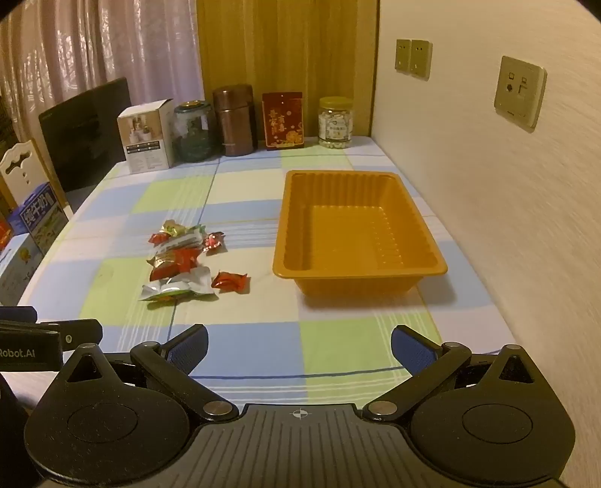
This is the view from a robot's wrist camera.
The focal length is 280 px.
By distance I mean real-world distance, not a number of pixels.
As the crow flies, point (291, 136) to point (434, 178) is 0.40 metres.
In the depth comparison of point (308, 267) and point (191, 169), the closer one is point (308, 267).
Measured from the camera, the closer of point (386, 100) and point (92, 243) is point (92, 243).
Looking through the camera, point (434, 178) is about 0.50 metres away.
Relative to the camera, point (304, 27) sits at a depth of 0.57 metres.
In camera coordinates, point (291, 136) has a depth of 0.71 metres.
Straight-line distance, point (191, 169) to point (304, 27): 0.51 metres.
